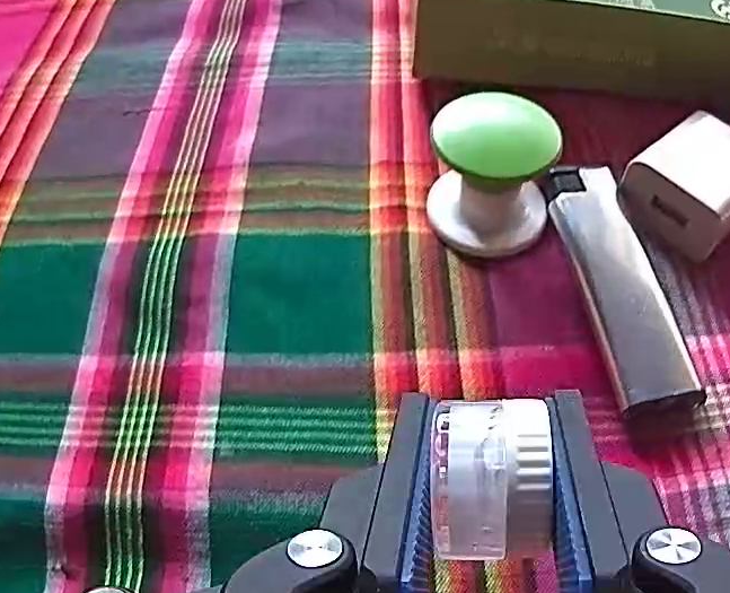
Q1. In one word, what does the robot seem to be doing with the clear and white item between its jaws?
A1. Gripping

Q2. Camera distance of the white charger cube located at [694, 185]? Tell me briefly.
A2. Approximately 0.171 m.

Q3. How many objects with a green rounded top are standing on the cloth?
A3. Just one

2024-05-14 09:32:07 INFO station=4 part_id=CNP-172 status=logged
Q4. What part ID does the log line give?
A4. CNP-172

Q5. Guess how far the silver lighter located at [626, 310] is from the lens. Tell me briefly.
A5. About 0.162 m.

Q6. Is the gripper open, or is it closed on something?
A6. It is closed on a small clear and white item.

